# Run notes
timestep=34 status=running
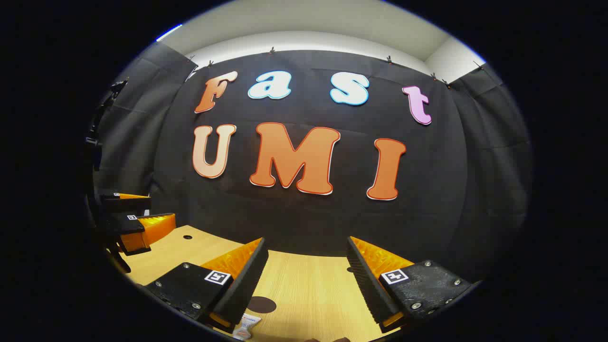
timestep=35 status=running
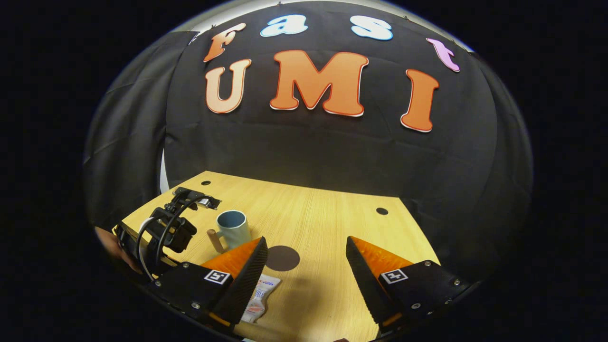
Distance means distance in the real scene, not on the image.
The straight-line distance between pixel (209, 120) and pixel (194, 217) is 553 millimeters.
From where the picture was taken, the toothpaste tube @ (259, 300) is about 208 millimeters away.
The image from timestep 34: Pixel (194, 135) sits 661 millimeters from the camera.
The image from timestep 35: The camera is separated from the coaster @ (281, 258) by 335 millimeters.
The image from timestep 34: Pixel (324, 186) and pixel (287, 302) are 490 millimeters apart.
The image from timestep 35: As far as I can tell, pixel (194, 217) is 442 millimeters from the camera.
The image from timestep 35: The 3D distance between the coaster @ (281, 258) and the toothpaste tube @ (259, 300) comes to 140 millimeters.
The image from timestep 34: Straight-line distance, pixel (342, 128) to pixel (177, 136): 927 millimeters.
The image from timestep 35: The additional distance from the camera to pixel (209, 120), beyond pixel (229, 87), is 125 millimeters.
